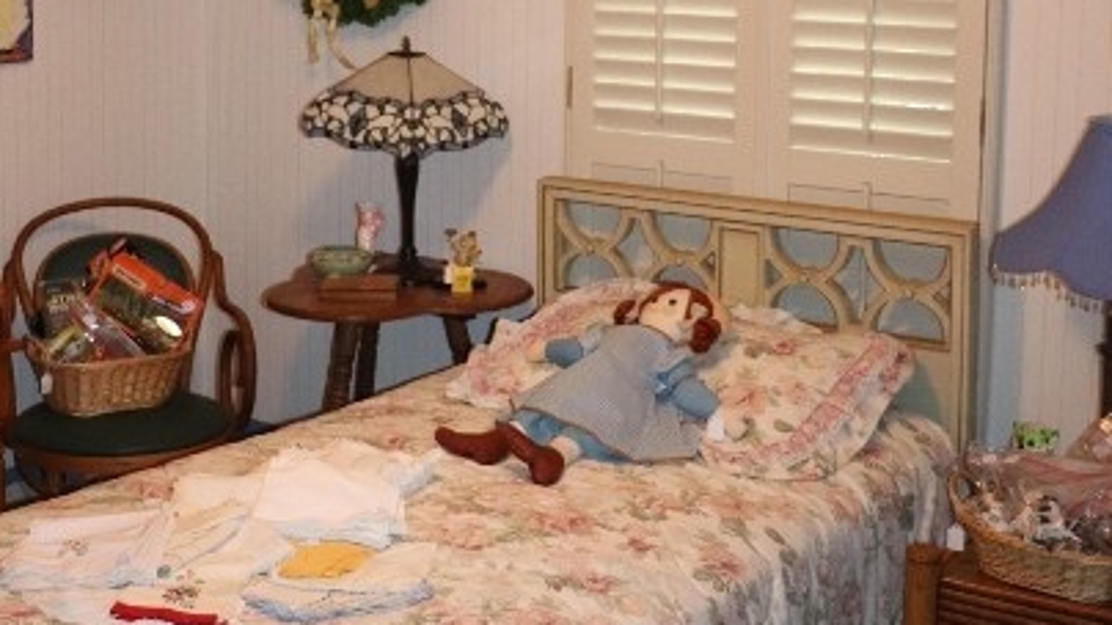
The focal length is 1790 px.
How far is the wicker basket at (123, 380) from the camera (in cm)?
421.9
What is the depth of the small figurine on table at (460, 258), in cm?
424.6
